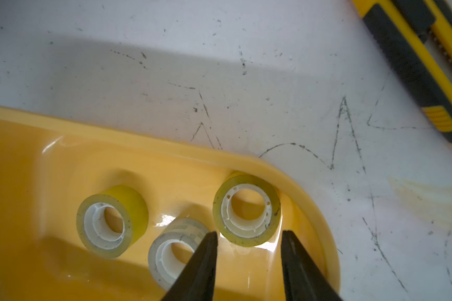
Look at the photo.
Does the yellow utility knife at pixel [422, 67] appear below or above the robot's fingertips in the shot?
Above.
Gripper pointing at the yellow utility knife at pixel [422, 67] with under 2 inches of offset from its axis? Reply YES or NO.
NO.
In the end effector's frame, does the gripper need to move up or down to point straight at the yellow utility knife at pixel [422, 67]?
Up.
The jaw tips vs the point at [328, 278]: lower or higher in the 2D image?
Higher.
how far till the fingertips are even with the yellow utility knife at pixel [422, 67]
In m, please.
Around 0.049 meters.
